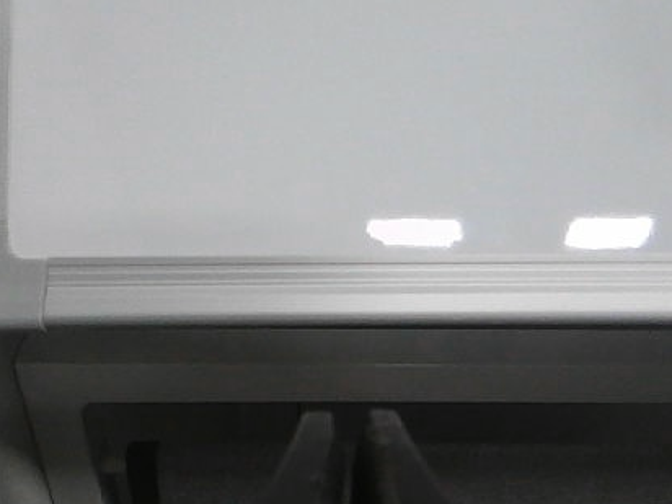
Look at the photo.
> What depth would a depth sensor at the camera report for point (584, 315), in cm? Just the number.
23.1
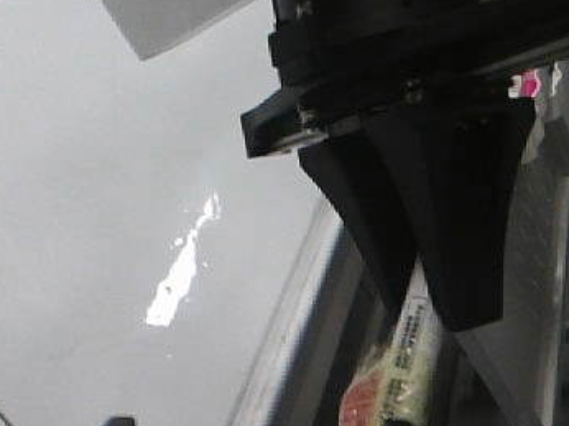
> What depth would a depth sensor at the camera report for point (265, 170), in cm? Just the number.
47.4
